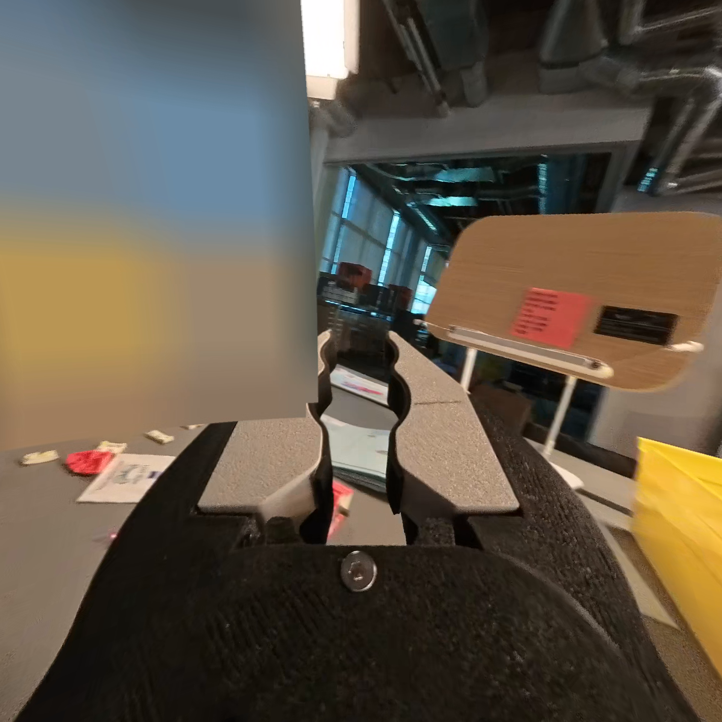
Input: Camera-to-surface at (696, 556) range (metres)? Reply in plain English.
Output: Somewhere near 0.22 m.
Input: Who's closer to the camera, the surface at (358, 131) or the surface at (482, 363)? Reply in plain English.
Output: The nearer one is the surface at (358, 131).
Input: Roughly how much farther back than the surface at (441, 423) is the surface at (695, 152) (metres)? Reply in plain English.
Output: Approximately 2.30 m.
